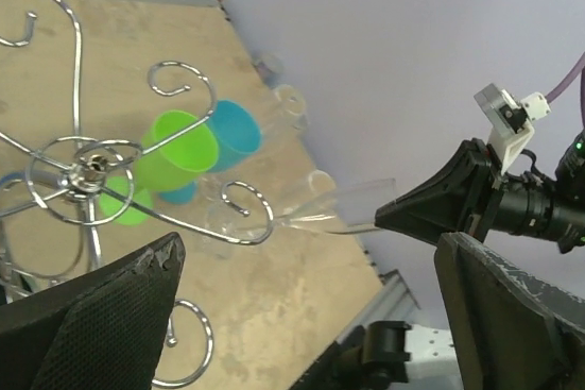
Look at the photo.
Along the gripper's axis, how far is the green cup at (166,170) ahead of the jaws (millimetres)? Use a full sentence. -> Moving straight along its axis, the tool tip reaches the level of the green cup at (166,170) after 264 millimetres.
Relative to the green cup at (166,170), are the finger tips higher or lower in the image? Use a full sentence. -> The finger tips are lower in the image.
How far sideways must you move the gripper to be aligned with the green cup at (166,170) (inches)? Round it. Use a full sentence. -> With respect to the gripper tips, the lateral displacement of the green cup at (166,170) is 8 inches to the left.
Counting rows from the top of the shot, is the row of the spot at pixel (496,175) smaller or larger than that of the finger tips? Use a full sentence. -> The row number is smaller for the spot at pixel (496,175).
